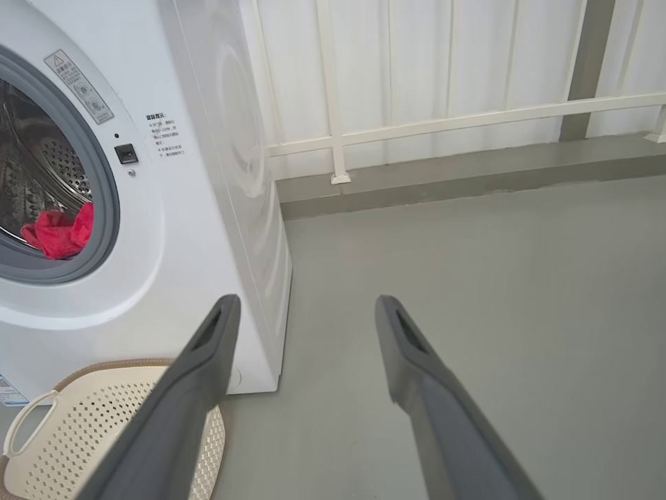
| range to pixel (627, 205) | 38.3in |
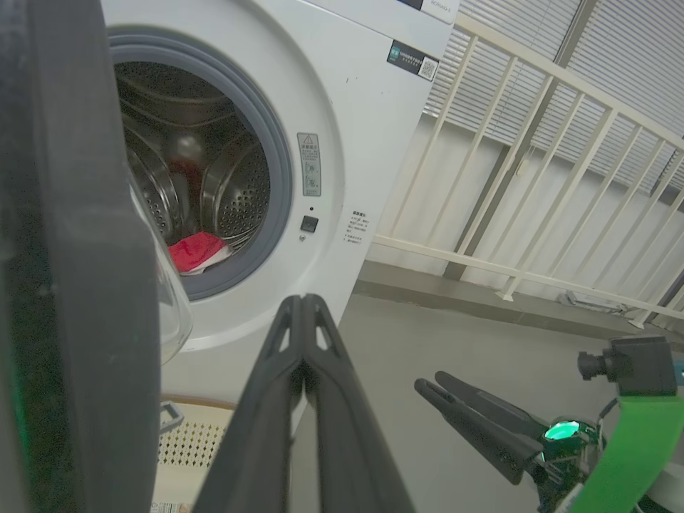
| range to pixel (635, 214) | 70.5in |
